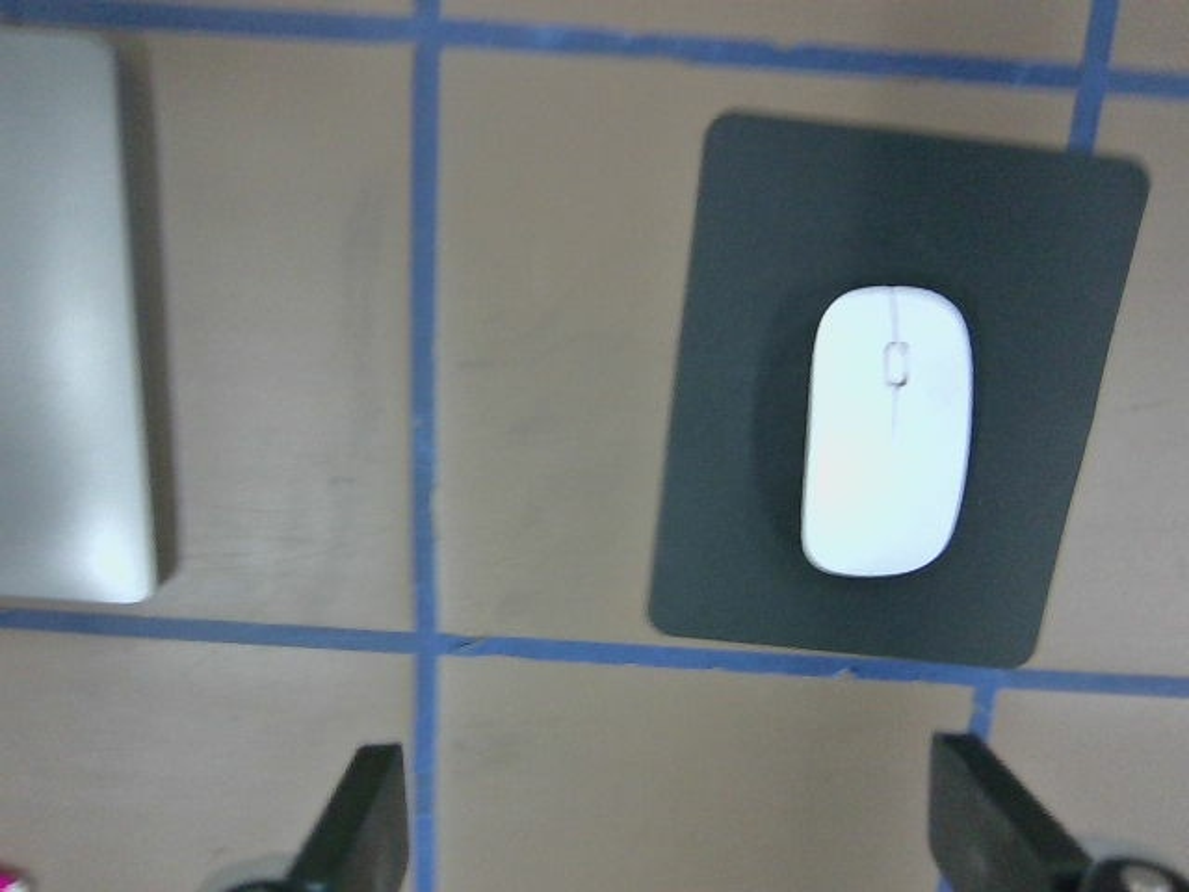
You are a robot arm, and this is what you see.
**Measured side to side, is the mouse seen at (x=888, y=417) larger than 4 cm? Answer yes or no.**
Yes.

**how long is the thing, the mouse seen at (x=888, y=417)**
Approximately 11.1 cm.

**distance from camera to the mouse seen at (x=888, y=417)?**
Approximately 31.5 cm.

